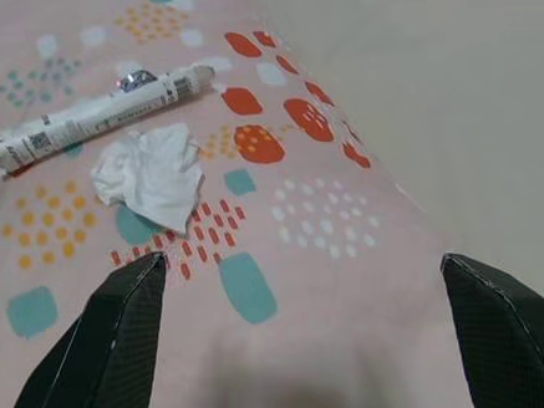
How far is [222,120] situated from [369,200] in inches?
4.32

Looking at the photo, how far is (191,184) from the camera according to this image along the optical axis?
0.288 m

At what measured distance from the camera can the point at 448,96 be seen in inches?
21.76

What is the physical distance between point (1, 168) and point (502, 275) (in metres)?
0.297

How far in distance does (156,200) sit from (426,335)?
0.172 m

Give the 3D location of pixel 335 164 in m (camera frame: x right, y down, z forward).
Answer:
(0.042, -0.026, 0.338)

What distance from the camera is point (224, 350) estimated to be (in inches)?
10.28

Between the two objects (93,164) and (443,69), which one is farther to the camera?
(443,69)

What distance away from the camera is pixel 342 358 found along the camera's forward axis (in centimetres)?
27.2

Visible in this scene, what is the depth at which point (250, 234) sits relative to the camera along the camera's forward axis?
0.285 metres

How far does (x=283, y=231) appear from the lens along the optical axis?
0.289 m

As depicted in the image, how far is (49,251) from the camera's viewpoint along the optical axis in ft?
0.935

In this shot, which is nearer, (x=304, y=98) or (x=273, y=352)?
(x=273, y=352)

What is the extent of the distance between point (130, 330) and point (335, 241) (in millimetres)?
221

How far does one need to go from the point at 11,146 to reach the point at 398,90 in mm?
406

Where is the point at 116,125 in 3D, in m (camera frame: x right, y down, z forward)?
(-0.100, -0.051, 0.322)

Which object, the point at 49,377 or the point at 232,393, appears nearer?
the point at 49,377

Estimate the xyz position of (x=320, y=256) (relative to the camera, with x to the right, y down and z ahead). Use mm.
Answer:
(28, 30, 290)

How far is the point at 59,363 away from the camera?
7.4 cm

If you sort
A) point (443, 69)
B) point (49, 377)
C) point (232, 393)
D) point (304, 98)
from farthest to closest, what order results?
point (443, 69)
point (304, 98)
point (232, 393)
point (49, 377)

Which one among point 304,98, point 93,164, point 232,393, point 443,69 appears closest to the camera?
point 232,393

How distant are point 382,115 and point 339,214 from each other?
26.0 centimetres

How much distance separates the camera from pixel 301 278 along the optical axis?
281mm
